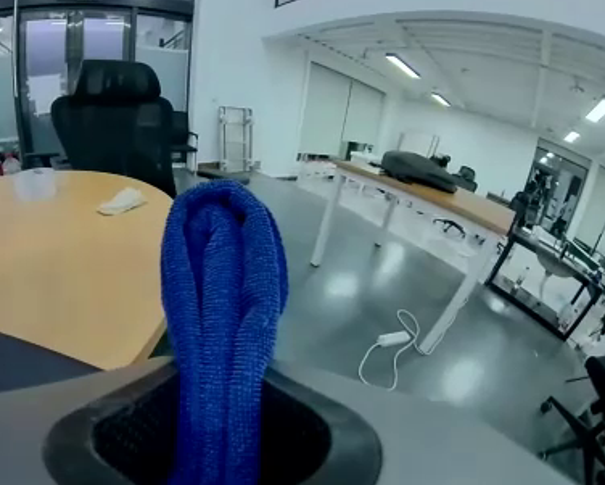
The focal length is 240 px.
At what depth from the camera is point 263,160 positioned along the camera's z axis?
14.645 feet

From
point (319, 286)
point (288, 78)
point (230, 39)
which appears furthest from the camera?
point (288, 78)

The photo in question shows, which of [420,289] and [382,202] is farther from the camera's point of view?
[382,202]

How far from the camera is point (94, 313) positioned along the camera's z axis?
0.20 m

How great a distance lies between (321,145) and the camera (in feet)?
17.80

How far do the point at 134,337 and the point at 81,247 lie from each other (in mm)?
220

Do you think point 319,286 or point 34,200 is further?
point 319,286

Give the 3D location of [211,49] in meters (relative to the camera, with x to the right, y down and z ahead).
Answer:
(-1.178, -3.007, 2.972)

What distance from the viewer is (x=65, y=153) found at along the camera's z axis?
1.810ft

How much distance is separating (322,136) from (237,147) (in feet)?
7.22

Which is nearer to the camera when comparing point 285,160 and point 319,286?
point 319,286

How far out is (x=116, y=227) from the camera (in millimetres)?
357

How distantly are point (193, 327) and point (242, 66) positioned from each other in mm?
4498

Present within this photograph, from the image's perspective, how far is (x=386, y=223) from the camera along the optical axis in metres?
2.39

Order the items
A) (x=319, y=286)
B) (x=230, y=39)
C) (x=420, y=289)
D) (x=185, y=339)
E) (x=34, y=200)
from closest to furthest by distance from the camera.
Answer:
(x=185, y=339) < (x=34, y=200) < (x=319, y=286) < (x=420, y=289) < (x=230, y=39)

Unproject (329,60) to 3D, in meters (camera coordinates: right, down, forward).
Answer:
(0.772, -3.684, 4.507)

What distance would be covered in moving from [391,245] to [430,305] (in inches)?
37.55

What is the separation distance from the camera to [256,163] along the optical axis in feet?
14.45

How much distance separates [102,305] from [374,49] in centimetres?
496.9

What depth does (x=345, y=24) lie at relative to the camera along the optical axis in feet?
9.05

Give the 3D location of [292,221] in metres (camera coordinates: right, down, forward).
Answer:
(-0.106, -0.222, 2.619)

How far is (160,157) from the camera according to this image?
34.53 inches

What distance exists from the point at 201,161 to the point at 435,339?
151.88 inches
